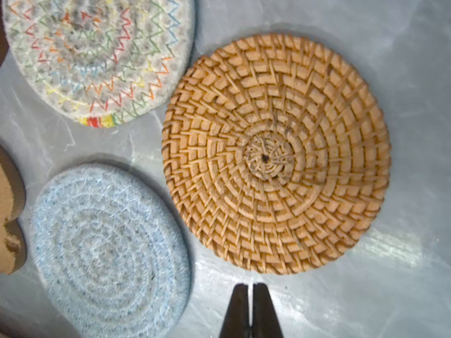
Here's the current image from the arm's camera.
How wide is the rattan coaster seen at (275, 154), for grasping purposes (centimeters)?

about 10.6cm

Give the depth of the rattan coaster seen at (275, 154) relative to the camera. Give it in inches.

about 5.0in

